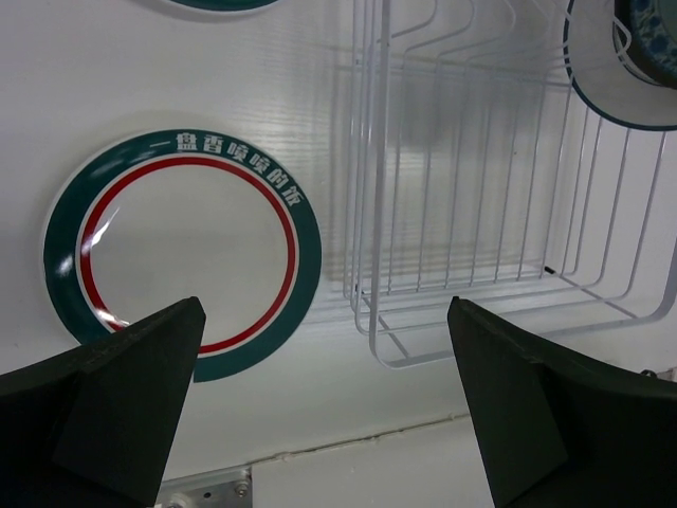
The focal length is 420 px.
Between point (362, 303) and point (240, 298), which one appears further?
point (362, 303)

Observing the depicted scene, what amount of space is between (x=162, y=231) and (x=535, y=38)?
1.264ft

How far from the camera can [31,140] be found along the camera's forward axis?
0.28 metres

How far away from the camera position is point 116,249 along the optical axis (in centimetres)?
30.5

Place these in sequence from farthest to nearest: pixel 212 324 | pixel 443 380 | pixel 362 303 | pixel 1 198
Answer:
pixel 443 380 → pixel 362 303 → pixel 212 324 → pixel 1 198

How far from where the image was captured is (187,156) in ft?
0.99

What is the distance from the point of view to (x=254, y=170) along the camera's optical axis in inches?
12.58

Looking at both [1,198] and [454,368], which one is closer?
[1,198]

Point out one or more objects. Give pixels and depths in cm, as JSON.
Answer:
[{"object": "banded plate", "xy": [179, 243], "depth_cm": 32.1}]

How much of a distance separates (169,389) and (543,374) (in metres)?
0.10

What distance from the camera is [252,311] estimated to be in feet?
1.15

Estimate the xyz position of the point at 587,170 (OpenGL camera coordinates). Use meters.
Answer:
(0.274, 0.093, -0.460)

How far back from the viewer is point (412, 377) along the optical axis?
0.44 m

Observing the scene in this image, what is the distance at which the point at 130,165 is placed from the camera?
11.37 inches

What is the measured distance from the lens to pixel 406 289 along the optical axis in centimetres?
40.9

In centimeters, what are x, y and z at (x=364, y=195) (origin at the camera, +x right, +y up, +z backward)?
(1.9, 5.2, -36.6)

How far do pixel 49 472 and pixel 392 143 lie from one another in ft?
1.12

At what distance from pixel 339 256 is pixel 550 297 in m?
0.27
